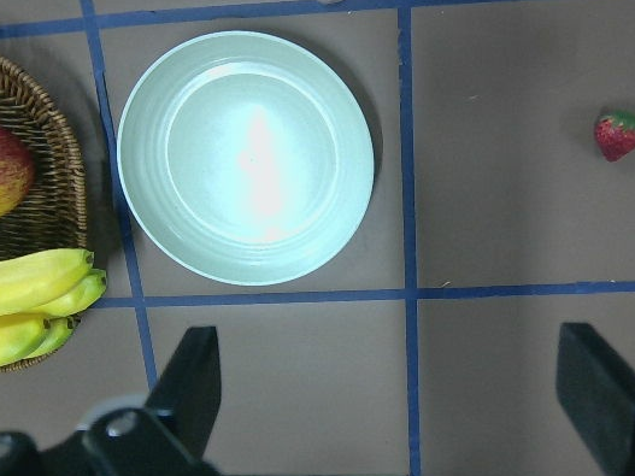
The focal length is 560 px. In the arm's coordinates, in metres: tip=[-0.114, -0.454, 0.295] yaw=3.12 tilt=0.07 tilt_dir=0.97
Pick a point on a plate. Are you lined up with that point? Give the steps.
Plate: at (247, 168)
Spot straight below the gripper: (384, 148)
Offset right in the image ≈ -0.109 m
Offset up in the image ≈ -0.012 m
Image right, in the arm's axes = (cos(yaw), sin(yaw)) = (cos(3.12), sin(3.12)) = (-1.000, 0.022)
Image up, in the arm's axes = (-sin(yaw), cos(yaw)) = (-0.022, -1.000)
Move = offset right * image right + offset up * image up = -0.109 * (-1.000, 0.022) + (-0.012) * (-0.022, -1.000) = (0.109, 0.010) m
Goal = tip + move = (-0.114, -0.454) + (0.109, 0.010) = (-0.005, -0.444) m
Distance to move = sqrt(0.109^2 + 0.010^2) = 0.109 m
Lined up (within 0.02 m)? 0.109 >= 0.02, so no
